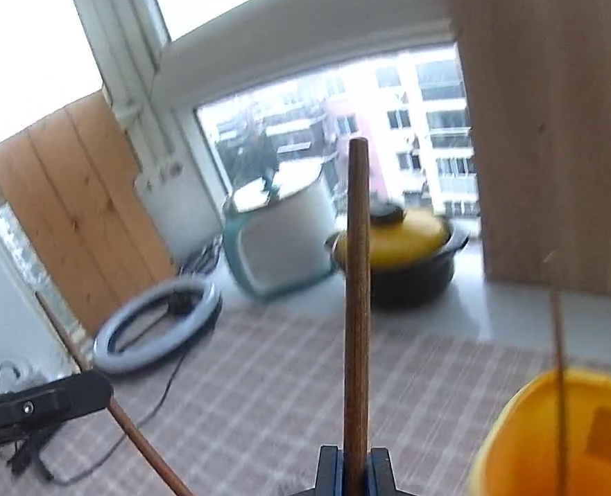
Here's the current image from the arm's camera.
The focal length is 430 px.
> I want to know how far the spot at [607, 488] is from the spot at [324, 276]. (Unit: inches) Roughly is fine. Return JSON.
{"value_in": 20}
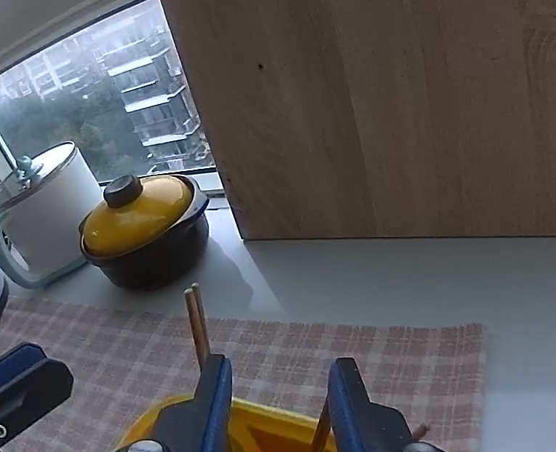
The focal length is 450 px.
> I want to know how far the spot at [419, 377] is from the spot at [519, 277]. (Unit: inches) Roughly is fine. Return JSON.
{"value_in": 6}
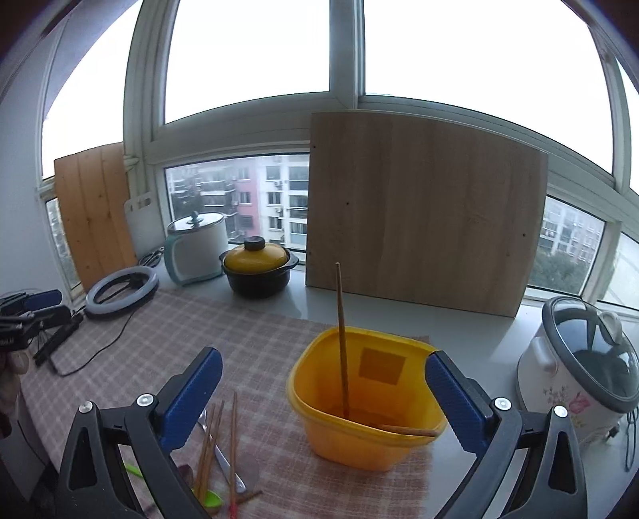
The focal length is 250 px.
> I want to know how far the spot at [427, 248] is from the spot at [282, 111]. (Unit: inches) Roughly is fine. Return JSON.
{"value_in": 18}
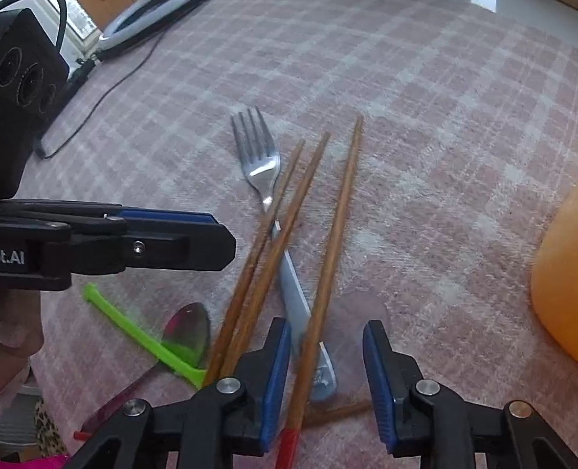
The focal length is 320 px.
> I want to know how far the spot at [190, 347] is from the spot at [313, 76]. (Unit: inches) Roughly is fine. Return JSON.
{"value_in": 8}
